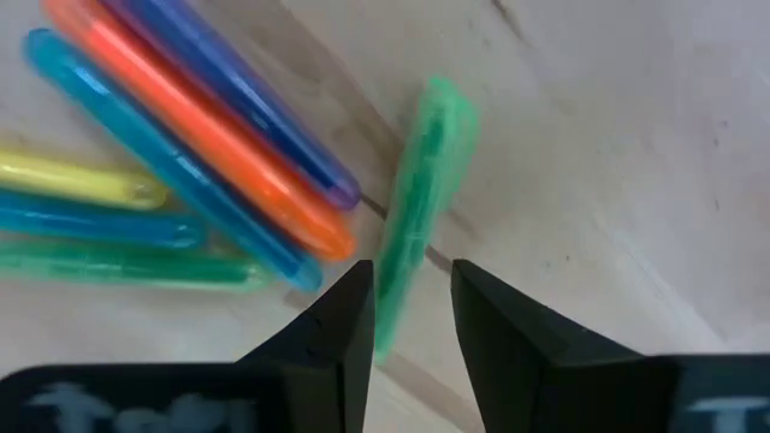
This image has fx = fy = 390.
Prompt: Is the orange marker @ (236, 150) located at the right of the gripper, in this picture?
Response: no

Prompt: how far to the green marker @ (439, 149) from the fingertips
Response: approx. 0.037 metres

